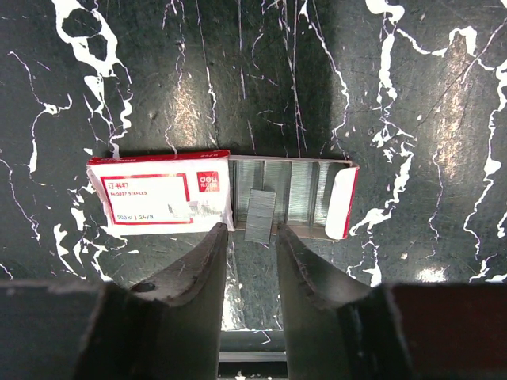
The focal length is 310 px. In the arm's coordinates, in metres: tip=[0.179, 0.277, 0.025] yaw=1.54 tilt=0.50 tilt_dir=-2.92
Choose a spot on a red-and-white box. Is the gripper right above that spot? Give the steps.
Red-and-white box: at (164, 193)
Where the gripper would land: (255, 226)
Error right in the picture ≈ -0.043 m
Error up in the picture ≈ 0.019 m
Picture right, in the arm's axes = (cos(yaw), sin(yaw)) = (cos(1.54), sin(1.54)) = (0.031, 1.000)
Picture up, in the arm's axes = (-sin(yaw), cos(yaw)) = (-1.000, 0.031)
Move = error right × picture right + error up × picture up = -0.043 × (0.031, 1.000) + 0.019 × (-1.000, 0.031) = (-0.020, -0.042) m
Goal = tip + move = (0.179, 0.277) + (-0.020, -0.042) = (0.159, 0.235) m
Length of the move = √((-0.020)² + (-0.042)²) = 0.047 m
Lined up (within 0.02 m)? 0.047 ≥ 0.02, so no
